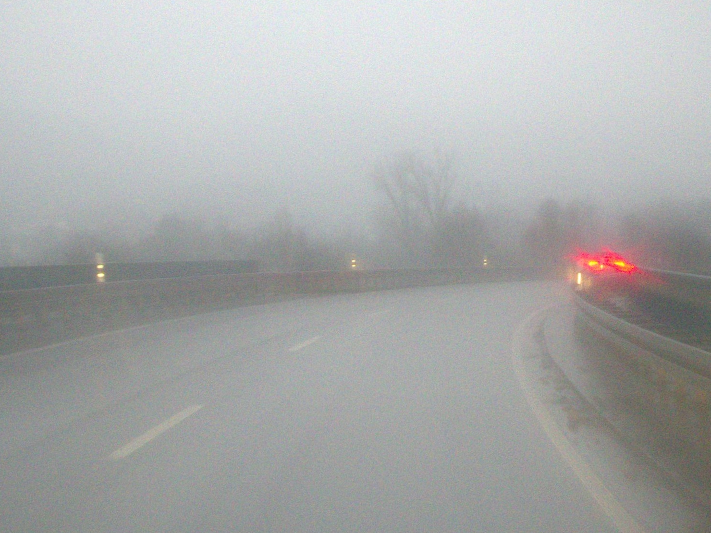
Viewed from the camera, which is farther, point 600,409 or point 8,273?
point 8,273

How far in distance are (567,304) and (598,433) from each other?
14915mm

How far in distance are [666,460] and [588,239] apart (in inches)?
684

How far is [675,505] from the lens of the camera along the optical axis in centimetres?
985

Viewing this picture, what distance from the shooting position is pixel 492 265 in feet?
256

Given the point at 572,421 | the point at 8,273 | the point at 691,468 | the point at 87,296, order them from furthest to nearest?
the point at 87,296
the point at 8,273
the point at 572,421
the point at 691,468

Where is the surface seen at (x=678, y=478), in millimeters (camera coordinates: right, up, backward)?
(2070, -1346, -10551)

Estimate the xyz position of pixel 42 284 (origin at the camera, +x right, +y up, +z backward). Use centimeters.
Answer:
(-572, -34, -3007)

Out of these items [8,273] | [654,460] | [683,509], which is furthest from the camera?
[8,273]

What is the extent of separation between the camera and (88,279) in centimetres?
3296

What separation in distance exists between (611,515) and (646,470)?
1846mm

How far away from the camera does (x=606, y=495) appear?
10315 millimetres

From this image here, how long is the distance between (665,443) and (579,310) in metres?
18.7

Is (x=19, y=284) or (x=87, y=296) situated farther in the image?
(x=87, y=296)

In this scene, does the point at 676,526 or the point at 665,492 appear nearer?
the point at 676,526

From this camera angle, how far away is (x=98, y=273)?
30699mm

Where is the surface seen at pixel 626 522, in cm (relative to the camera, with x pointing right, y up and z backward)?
(156, -146, -948)

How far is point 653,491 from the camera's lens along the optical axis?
10.8 meters

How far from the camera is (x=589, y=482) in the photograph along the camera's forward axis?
1110 centimetres

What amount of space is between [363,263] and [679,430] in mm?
46040

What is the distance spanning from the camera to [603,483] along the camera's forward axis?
11.0m

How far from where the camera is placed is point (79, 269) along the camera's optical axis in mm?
32227

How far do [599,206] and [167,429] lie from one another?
1671 centimetres
